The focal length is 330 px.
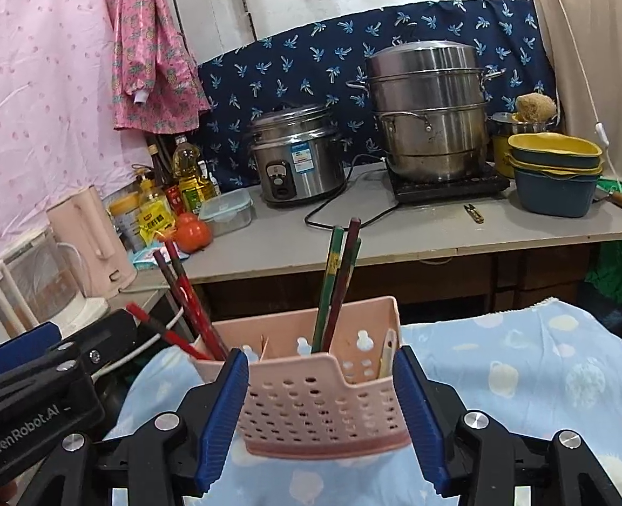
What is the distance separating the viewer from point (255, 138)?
86.0 centimetres

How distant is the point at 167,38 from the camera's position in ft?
2.856

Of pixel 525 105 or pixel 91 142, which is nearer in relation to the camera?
pixel 525 105

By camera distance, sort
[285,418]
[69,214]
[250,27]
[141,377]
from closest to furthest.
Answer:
1. [285,418]
2. [141,377]
3. [69,214]
4. [250,27]

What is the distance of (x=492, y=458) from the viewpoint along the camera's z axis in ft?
0.188

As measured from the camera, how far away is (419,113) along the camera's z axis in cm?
63.9

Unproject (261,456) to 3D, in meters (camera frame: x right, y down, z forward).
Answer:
(-0.056, 0.221, 0.316)

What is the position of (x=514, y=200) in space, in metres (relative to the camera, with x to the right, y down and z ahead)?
(0.470, -0.128, 0.668)

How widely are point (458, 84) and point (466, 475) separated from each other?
73.6cm

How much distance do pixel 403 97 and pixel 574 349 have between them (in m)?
0.583

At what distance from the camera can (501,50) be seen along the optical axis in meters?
0.770

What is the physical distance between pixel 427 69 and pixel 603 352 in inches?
23.64

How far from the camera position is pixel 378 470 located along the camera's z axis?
0.267 meters

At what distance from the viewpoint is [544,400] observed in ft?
0.851

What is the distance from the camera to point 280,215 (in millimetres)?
894

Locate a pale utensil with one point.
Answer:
[386, 353]

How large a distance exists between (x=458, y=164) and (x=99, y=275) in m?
0.832

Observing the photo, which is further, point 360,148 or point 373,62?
point 360,148
